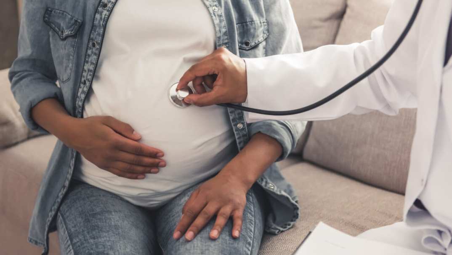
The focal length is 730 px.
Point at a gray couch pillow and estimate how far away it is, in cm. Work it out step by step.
Position in the image: (365, 147)
Endpoints: (306, 143), (409, 151)
Size in the image = √((409 - 306)² + (151 - 143)²) = 103 px
Physical size ≈ 23.9 cm
Distance from the camera = focal length · physical size / size in the image = 730 · 23.9 / 103 = 169.4 cm
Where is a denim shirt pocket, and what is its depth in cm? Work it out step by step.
Position in the image: (62, 40)
Endpoints: (60, 10), (65, 81)
Size in the image = √((65 - 60)² + (81 - 10)²) = 71 px
Physical size ≈ 13.5 cm
Distance from the camera = focal length · physical size / size in the image = 730 · 13.5 / 71 = 138.8 cm
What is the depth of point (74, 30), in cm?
138.3
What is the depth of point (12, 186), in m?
1.814
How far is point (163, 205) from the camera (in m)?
1.404
